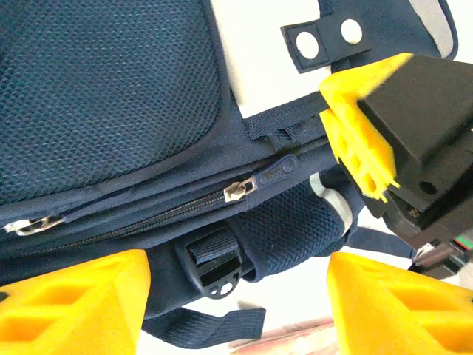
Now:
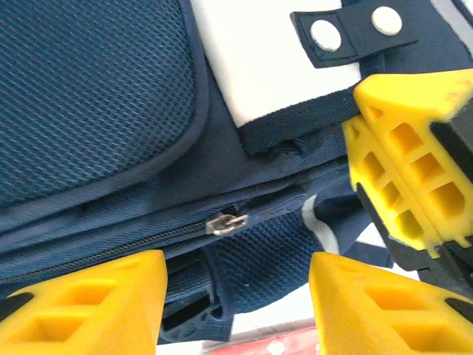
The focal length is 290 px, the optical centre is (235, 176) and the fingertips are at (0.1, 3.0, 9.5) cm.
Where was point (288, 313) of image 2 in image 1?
[311, 309]
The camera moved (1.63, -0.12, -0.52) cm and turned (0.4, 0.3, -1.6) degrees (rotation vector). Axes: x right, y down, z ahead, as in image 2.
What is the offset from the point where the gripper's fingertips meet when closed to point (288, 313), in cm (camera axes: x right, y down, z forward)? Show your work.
In image 1: (311, 309)
Lens distortion: small
Corrected for the turn = (311, 309) rotated by (-0.4, -0.3, 1.6) degrees = (306, 313)
Shift in x = 306 - 288 = 18 px
Pixels from centre = 306 - 235 = 71 px
Depth = (focal length * move right - pixels from centre * move ahead) / shift = (290 * 1.63 - 71 * (-0.52)) / 18 = (472.7 - (-36.92)) / 18 = 509.62 / 18 = 28.3 cm
Right of the camera = (x - centre x) * depth / focal length = (288 - 235) * 28.3 / 290 = 5.2 cm
Down from the camera = (y - centre y) * depth / focal length = (313 - 176) * 28.3 / 290 = 13.4 cm
Offset = (right, down, depth) - fingertips = (5.2, 13.4, 28.3) - (0.1, 3.0, 9.5) = (5.1, 10.4, 18.8) cm
Between the fingers? no
